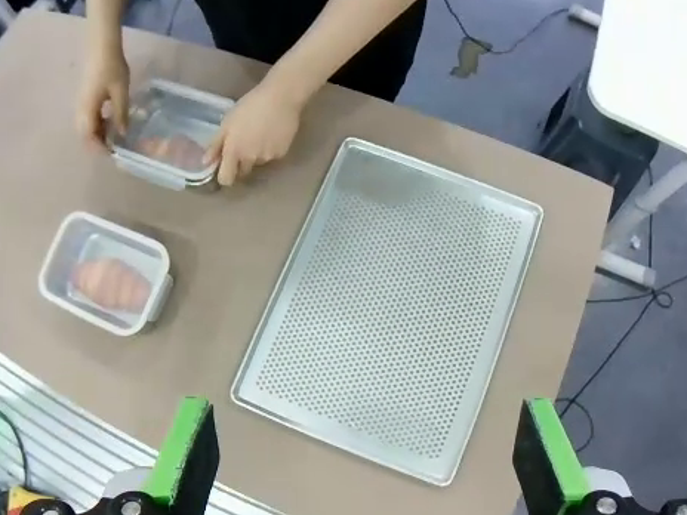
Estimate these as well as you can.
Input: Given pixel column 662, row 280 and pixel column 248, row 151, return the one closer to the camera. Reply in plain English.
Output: Pretty sure it's pixel column 248, row 151.
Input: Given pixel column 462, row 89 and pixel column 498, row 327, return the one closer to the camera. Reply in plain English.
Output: Pretty sure it's pixel column 498, row 327.
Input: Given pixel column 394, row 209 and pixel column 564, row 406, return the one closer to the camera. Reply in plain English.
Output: Pretty sure it's pixel column 394, row 209.
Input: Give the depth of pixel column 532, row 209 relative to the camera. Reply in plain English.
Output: Estimated at 72.5 cm.
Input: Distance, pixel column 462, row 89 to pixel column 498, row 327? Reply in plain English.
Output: About 131.9 cm.
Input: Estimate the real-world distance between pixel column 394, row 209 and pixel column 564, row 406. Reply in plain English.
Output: I'd say 106.8 cm.
